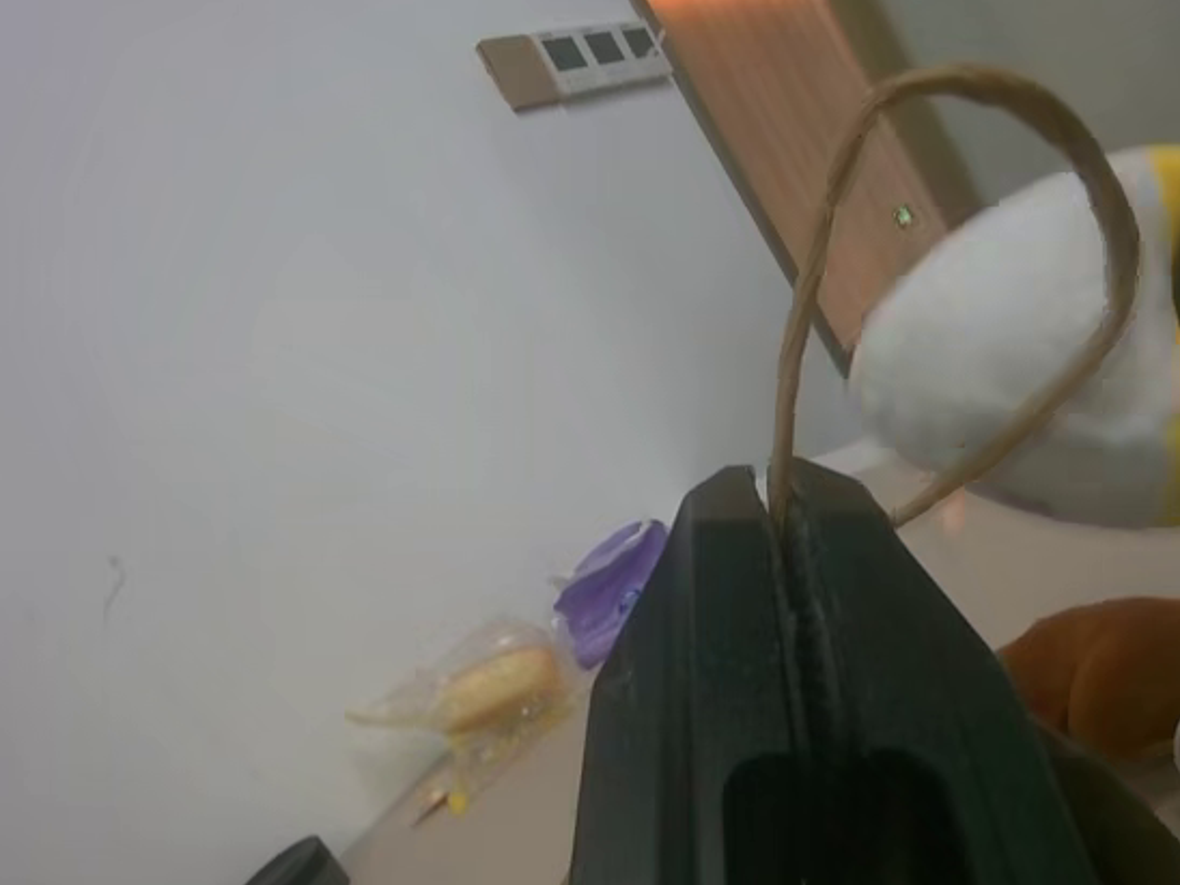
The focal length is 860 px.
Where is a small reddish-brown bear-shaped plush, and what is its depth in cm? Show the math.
Pixel: (1131, 666)
Edges: (1127, 599), (1145, 760)
Size in the image = sqrt((1145 - 1127)**2 + (760 - 599)**2) = 162 px
Real size ~ 5.4 cm
Depth = focal length * real size / size in the image = 860 * 5.4 / 162 = 28.7 cm
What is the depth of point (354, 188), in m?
0.826
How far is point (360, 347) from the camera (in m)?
0.792
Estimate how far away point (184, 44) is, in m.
0.779
